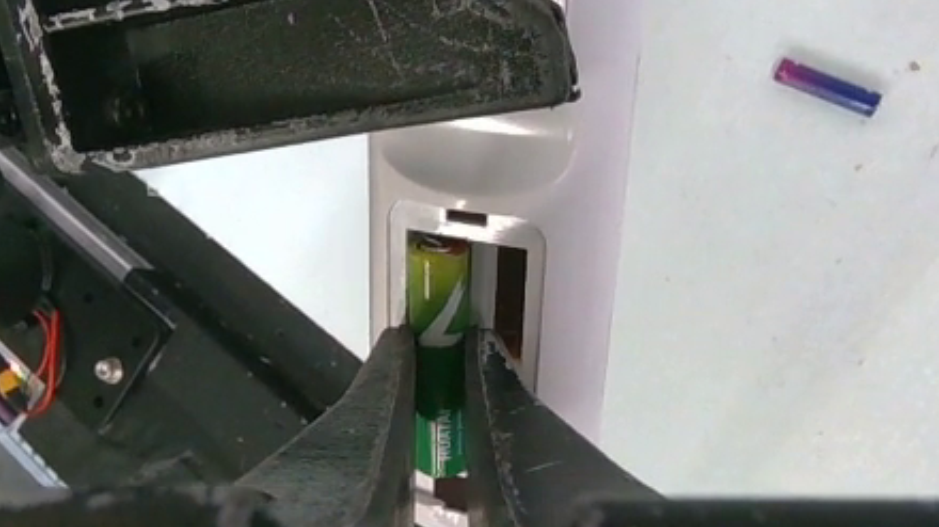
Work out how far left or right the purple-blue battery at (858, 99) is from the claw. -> 172 millimeters to the right.
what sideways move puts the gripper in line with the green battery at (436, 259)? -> 1 millimeter to the left.
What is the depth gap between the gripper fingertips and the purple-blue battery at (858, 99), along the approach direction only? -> 186 millimeters.
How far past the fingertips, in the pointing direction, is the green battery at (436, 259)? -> 6 millimeters.
